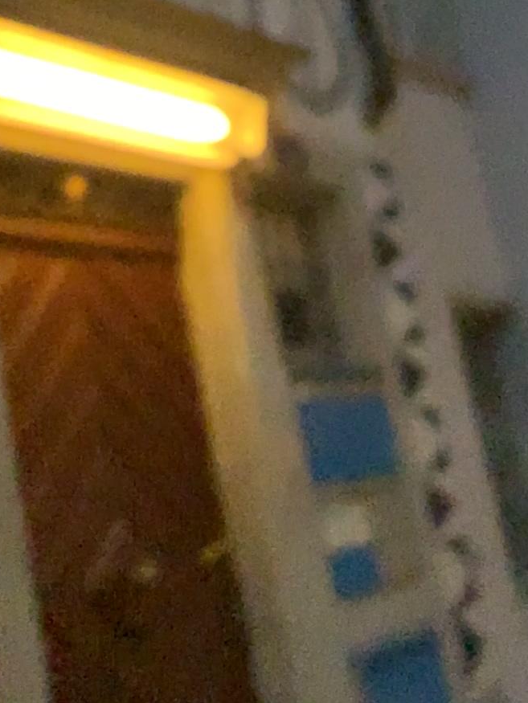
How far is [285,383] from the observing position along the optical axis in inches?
183

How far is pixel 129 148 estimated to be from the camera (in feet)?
13.9

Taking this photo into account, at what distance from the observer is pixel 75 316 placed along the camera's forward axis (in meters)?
4.14

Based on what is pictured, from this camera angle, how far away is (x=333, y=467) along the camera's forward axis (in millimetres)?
4822

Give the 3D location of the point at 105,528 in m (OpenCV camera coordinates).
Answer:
(-0.48, 0.53, 4.03)

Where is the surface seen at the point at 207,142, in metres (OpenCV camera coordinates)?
(-0.20, -0.74, 4.59)

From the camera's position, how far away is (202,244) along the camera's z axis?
4536 mm

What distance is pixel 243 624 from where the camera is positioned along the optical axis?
14.3 ft

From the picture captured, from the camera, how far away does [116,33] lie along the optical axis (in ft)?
13.6

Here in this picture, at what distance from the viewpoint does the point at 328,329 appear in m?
4.98

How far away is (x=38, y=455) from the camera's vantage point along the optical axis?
12.8ft
